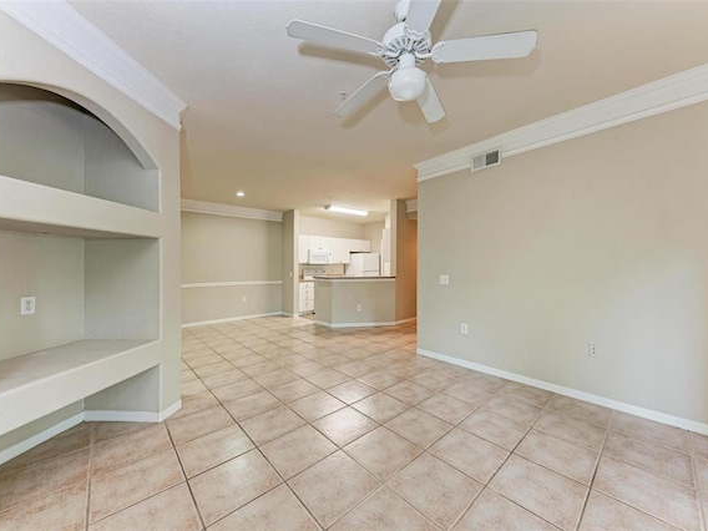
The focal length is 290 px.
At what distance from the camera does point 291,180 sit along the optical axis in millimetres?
4613

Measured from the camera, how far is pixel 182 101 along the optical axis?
242 centimetres

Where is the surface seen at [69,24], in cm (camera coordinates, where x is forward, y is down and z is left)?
(160, -129, 152)

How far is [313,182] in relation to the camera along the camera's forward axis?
4.73 m

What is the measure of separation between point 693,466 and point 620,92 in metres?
2.67

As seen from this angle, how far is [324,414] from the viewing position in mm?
2374

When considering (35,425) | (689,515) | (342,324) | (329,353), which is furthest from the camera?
(342,324)

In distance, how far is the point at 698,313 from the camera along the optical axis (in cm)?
200

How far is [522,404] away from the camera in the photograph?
2.48 metres

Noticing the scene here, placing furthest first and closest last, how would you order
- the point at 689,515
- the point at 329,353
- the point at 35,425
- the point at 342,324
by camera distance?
the point at 342,324 → the point at 329,353 → the point at 35,425 → the point at 689,515

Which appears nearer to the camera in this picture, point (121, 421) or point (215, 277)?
point (121, 421)

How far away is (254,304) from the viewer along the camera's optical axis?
701 centimetres

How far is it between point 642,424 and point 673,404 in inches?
10.9

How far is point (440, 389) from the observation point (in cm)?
281

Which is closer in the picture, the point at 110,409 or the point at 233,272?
the point at 110,409

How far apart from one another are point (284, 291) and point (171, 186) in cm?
511

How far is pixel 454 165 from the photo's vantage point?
350 cm

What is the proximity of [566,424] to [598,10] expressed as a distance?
271cm

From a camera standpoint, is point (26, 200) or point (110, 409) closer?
point (26, 200)

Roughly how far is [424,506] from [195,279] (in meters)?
6.03

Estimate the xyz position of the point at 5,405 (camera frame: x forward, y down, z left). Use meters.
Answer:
(1.35, 0.63, 1.56)

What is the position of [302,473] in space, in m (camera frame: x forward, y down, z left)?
(1.71, 1.23, 0.30)

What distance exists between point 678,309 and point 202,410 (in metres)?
3.87
